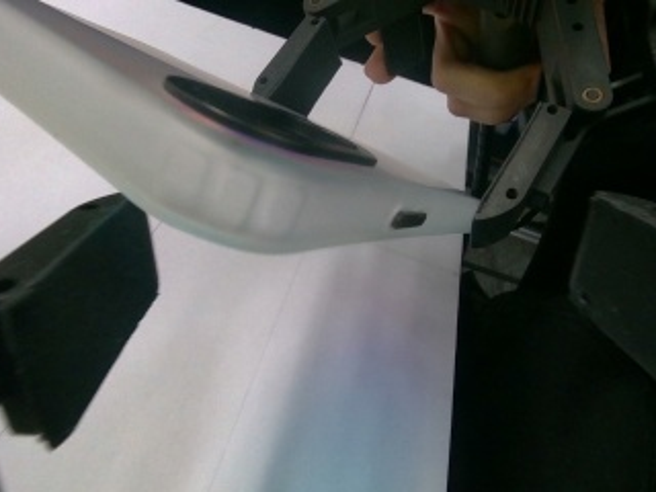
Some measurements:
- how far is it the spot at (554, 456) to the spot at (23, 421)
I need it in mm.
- 254 mm
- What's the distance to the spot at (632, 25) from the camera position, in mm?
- 131 mm
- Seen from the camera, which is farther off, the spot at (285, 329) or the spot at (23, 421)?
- the spot at (285, 329)
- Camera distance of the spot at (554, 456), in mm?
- 234 mm
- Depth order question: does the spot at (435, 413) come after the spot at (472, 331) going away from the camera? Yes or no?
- no
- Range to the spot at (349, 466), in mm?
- 216 mm
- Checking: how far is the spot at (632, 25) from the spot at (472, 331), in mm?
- 224 mm
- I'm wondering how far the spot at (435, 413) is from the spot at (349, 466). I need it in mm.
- 58 mm
